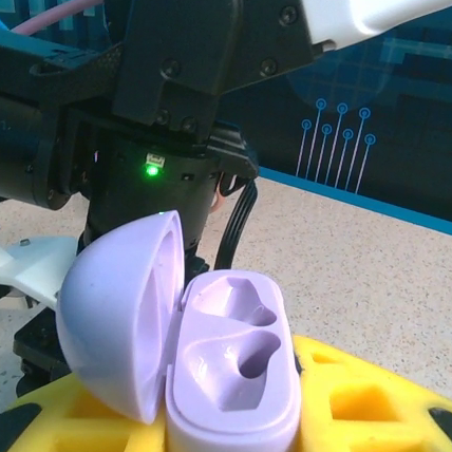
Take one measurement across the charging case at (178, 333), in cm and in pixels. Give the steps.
Real span: about 4.2 cm
Opposite edges: (86, 249), (295, 440)
Span in the image = sqrt((295 - 86)^2 + (440 - 249)^2) = 283 px
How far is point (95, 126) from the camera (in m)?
0.169
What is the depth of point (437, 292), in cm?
45.2
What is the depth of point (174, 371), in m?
0.062
